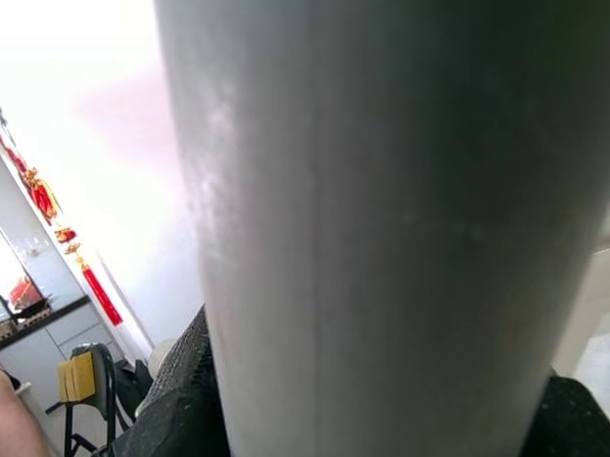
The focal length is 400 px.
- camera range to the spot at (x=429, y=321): 5.1 cm
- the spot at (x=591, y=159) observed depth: 4.8 cm
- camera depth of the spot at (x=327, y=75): 4.3 cm
